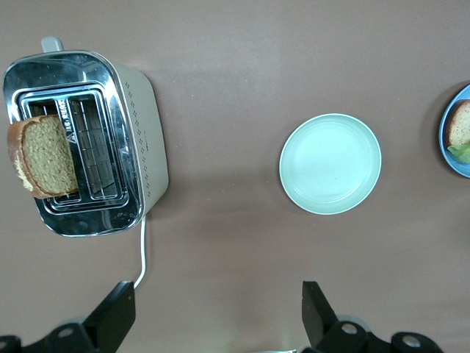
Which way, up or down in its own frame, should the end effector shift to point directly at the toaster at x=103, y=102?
Up
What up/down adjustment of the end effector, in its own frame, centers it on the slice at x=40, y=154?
Up: 77mm
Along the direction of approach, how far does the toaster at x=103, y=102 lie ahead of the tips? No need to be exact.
About 210mm
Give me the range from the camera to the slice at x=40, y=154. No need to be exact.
About 352mm
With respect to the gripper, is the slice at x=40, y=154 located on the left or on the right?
Left
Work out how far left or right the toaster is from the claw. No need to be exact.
Left: 161mm
